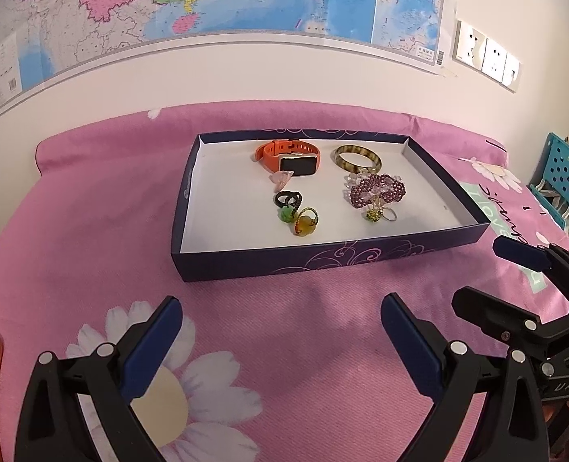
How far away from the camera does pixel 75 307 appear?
13.5cm

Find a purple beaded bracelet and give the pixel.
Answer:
[377,189]

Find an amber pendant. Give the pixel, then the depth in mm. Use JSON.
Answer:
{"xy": [306, 223], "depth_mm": 201}

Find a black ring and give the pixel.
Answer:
(289, 198)

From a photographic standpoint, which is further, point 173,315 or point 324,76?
point 324,76

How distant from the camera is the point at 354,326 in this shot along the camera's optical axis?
153 mm

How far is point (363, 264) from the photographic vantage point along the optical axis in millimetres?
190

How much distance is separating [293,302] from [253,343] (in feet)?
0.129

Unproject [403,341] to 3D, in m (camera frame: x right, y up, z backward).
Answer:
(0.049, -0.046, -0.087)

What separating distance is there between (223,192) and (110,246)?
12.2 centimetres

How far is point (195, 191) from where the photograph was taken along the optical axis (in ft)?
0.772

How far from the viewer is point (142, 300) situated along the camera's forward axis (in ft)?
0.499

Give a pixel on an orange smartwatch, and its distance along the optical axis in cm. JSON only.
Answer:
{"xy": [289, 159], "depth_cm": 24.9}

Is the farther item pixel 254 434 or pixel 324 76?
pixel 324 76

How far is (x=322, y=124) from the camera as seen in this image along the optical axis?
0.357 meters

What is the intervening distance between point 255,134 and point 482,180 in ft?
1.241

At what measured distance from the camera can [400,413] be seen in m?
0.108

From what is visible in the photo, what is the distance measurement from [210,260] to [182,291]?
3.5cm

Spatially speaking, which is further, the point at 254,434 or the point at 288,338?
the point at 288,338

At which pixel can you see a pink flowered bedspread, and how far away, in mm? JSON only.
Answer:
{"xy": [77, 217], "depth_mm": 202}

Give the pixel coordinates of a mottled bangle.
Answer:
(358, 157)

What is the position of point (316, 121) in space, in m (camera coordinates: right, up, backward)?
(0.050, 0.169, -0.353)

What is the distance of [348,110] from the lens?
0.355m
